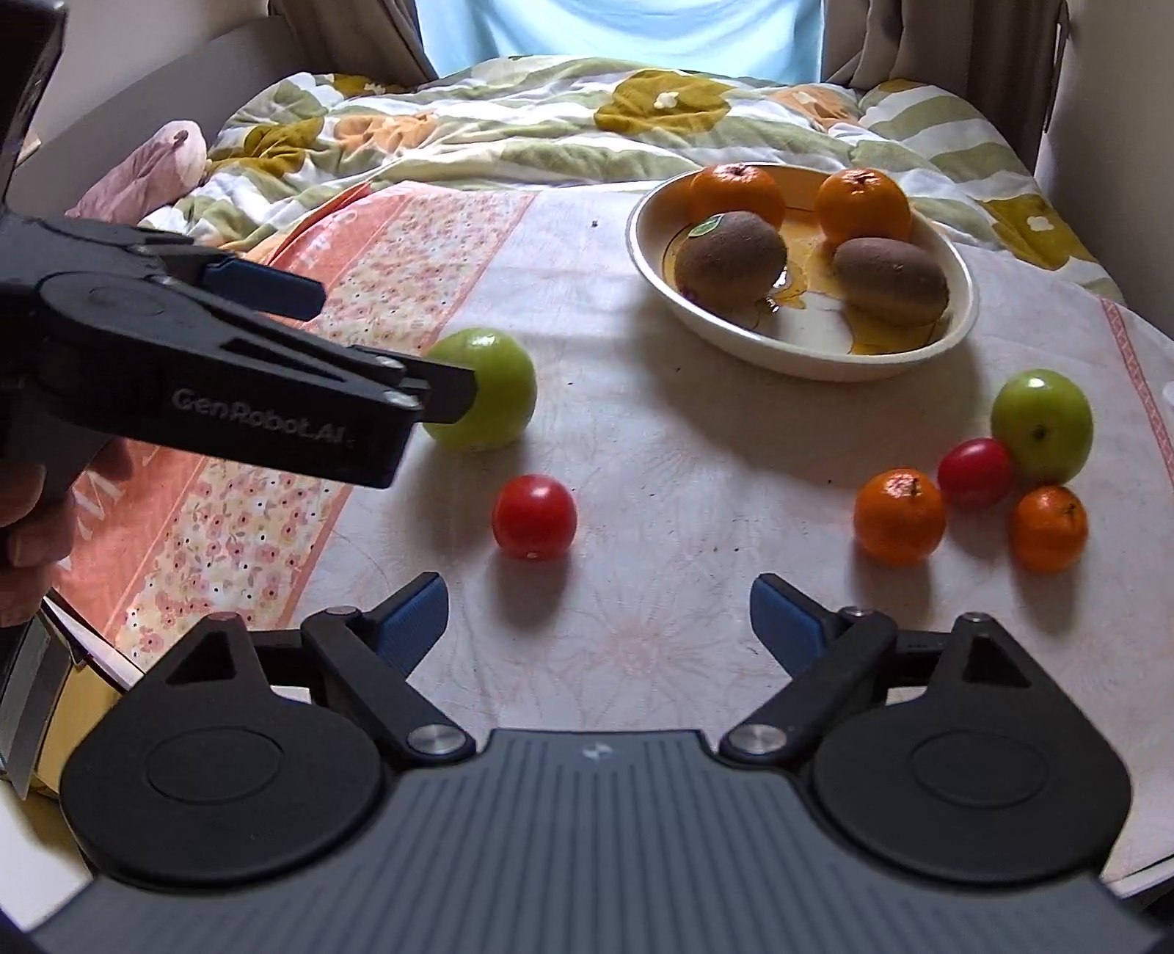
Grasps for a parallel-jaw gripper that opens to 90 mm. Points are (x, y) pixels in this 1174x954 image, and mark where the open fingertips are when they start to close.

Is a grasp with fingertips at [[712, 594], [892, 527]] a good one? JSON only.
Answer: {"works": false, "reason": "finger_hits_object"}

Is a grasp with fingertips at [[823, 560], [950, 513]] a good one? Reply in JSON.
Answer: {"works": true}

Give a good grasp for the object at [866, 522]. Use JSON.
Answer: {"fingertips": [[833, 486], [946, 577]]}

